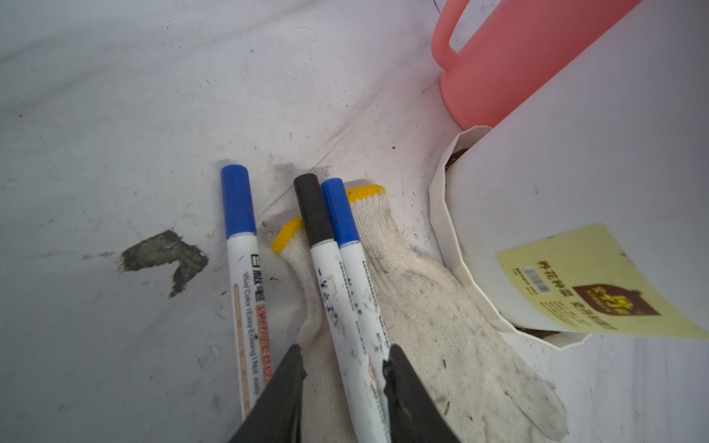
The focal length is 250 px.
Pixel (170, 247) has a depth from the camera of 114 millimetres.
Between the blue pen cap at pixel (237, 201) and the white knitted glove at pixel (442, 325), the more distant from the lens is the white knitted glove.
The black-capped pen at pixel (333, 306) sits 114 millimetres from the camera.
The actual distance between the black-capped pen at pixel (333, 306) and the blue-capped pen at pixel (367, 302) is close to 17 millimetres.
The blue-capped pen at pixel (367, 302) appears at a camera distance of 120 millimetres.
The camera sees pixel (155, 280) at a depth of 108 millimetres.
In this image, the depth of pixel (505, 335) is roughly 172 millimetres.
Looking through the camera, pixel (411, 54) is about 241 millimetres away.
